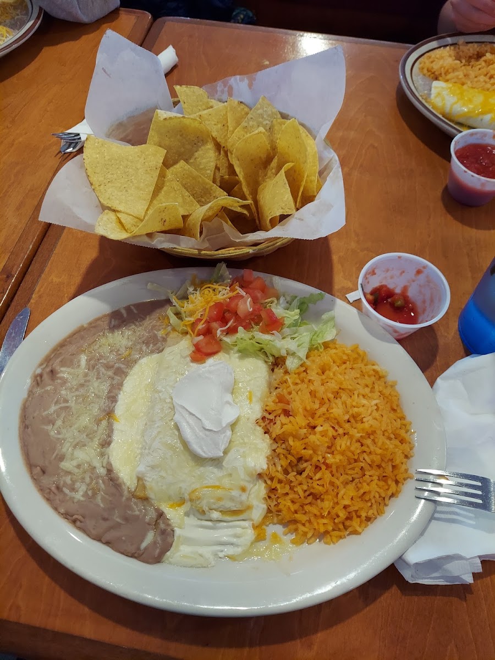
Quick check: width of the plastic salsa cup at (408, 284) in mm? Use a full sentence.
The real-world width of the plastic salsa cup at (408, 284) is close to 61 millimeters.
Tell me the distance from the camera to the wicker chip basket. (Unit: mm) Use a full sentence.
Along the camera's viewing axis, the wicker chip basket is 389 millimeters out.
